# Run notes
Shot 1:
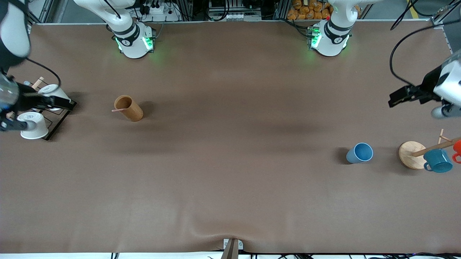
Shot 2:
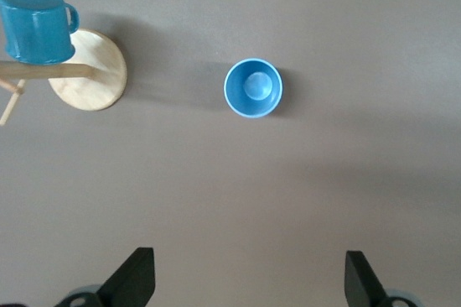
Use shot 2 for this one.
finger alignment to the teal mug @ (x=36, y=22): 25.8 cm left / 18.4 cm up.
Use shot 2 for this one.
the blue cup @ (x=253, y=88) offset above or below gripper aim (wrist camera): 12.4 cm up.
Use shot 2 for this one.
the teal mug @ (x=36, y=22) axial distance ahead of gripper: 22.1 cm.
